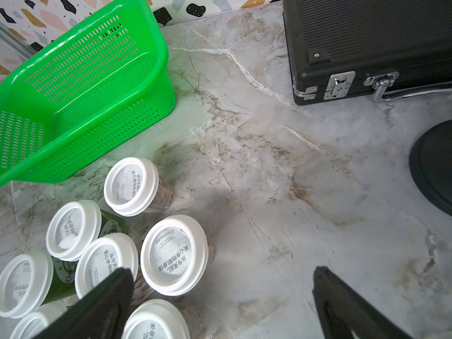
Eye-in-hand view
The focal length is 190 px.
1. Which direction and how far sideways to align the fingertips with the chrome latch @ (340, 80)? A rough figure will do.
Just about 14 cm right.
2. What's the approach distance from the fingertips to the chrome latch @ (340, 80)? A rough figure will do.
About 19 cm.
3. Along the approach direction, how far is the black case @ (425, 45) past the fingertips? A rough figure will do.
About 18 cm, forward only.
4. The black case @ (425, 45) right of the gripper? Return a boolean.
True
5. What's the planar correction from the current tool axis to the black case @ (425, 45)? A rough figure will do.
It's 22 cm right and 11 cm up.
